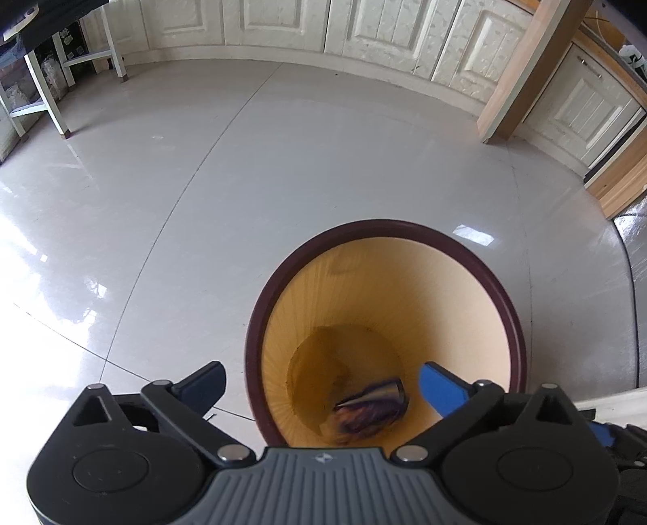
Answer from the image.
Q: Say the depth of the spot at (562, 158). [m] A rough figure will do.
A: 0.76 m
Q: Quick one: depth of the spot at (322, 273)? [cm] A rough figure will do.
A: 30 cm
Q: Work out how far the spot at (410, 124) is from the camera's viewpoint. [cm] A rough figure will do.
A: 72 cm
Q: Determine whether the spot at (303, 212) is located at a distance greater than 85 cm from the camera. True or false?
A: false
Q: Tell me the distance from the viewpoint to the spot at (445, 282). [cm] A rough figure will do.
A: 31 cm
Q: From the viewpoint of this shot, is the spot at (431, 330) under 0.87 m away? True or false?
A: true
